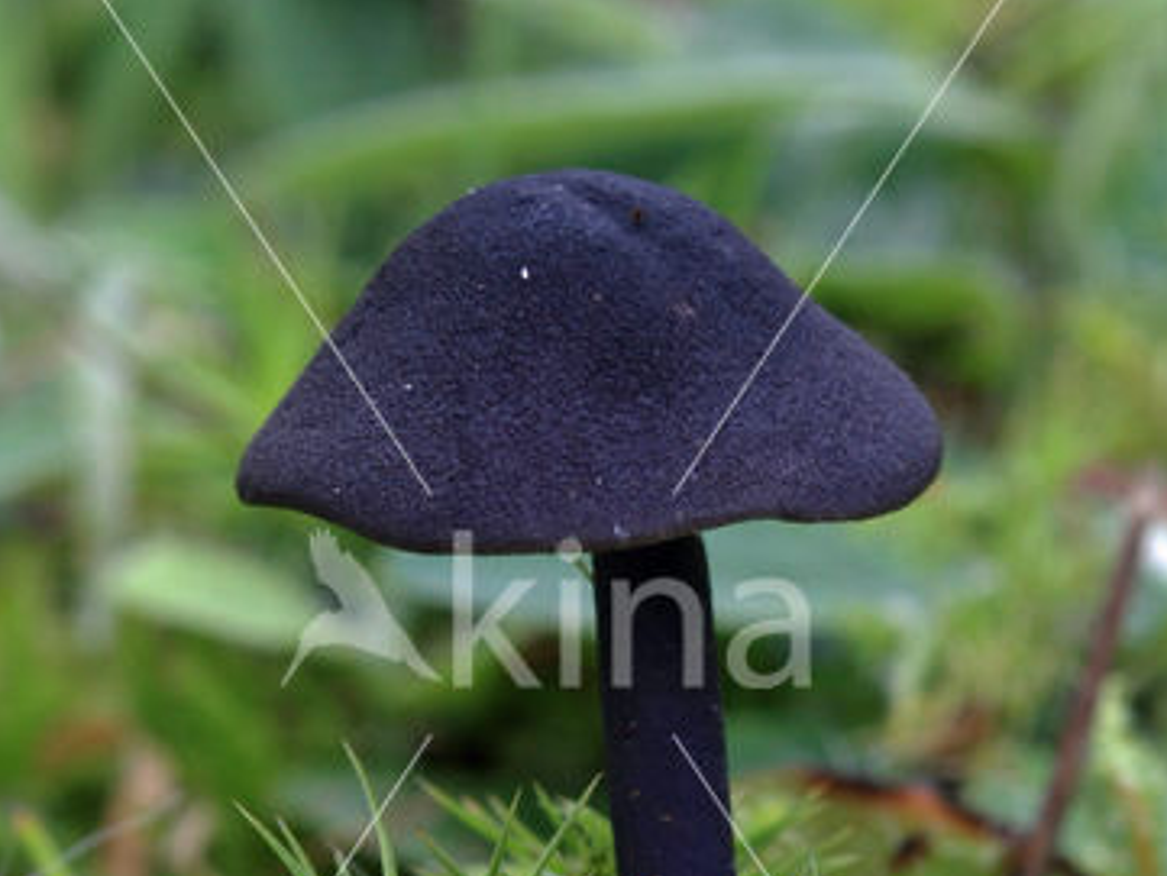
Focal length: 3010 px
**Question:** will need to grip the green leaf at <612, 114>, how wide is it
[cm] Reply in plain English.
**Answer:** I'd say 0.5 centimeters.

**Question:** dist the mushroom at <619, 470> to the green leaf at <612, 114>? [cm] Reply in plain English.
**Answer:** 9.7 centimeters

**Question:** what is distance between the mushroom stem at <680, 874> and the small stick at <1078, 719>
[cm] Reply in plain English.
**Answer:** Roughly 3.6 centimeters.

